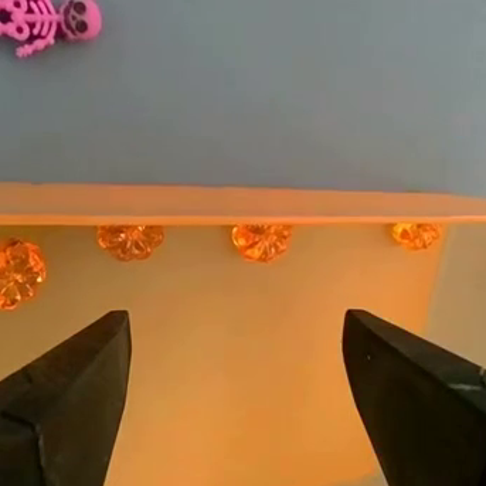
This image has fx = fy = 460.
Input: Is the arm lined up on the tan tray at 216,306, give or take 20 millimetres? Write 1 for yes and 0 for no.
Output: 0
Input: please estimate depth for the tan tray at 216,306
Output: Maybe 190 millimetres.
